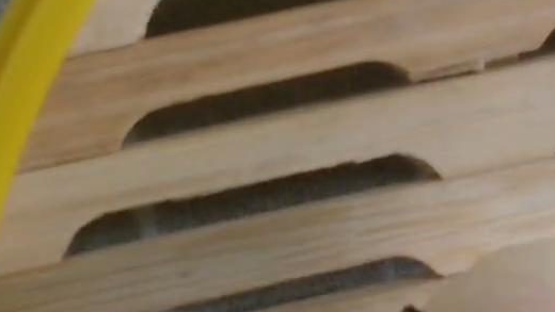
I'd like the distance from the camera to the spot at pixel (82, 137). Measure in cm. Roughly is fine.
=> approx. 14 cm
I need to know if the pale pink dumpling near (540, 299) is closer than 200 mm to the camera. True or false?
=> true
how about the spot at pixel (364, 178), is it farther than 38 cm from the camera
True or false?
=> false
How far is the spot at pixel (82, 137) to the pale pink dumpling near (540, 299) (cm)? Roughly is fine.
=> approx. 7 cm
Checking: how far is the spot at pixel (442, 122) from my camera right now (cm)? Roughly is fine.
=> approx. 15 cm
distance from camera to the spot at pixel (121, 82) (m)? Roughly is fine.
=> approx. 0.14 m
